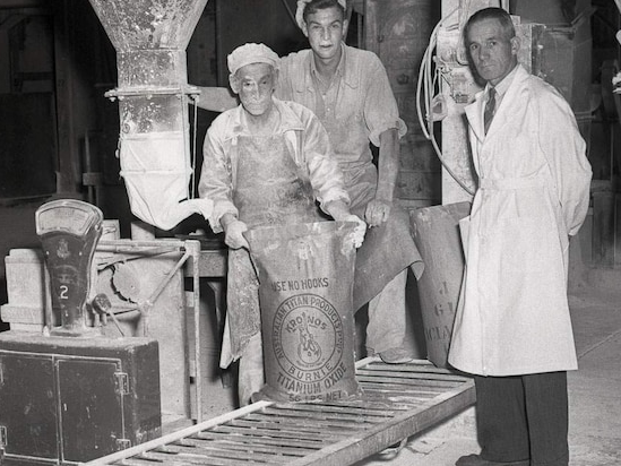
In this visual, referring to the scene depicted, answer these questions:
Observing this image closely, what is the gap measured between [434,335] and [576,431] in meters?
0.94

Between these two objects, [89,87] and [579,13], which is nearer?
[579,13]

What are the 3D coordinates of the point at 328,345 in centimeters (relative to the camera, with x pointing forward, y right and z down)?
(421, 7, 44)

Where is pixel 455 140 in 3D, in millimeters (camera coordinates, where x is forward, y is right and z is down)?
(5048, 688, -439)

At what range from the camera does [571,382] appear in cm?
604

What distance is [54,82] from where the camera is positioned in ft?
51.4

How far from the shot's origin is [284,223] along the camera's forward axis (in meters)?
4.73

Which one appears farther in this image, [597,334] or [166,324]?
[597,334]

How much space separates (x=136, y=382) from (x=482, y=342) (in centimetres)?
138

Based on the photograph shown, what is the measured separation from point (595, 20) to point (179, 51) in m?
11.9

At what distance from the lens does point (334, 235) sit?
13.6 ft

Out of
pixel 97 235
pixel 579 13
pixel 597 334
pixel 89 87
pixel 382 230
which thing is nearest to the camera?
pixel 97 235

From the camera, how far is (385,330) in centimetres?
503

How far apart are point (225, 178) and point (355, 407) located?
122 centimetres

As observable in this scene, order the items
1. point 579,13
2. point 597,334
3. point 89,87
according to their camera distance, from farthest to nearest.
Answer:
point 89,87, point 579,13, point 597,334

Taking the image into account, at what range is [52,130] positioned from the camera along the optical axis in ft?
53.6

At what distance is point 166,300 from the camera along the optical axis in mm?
4859

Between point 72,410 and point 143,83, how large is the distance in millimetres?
1463

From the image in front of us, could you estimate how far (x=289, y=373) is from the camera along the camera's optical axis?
4218 mm

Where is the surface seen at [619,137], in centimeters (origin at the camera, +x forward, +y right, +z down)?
(1015, 295, -91)

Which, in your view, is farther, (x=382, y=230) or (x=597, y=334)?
(x=597, y=334)

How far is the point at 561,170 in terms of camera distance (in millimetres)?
4175

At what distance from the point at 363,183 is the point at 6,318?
6.23 feet
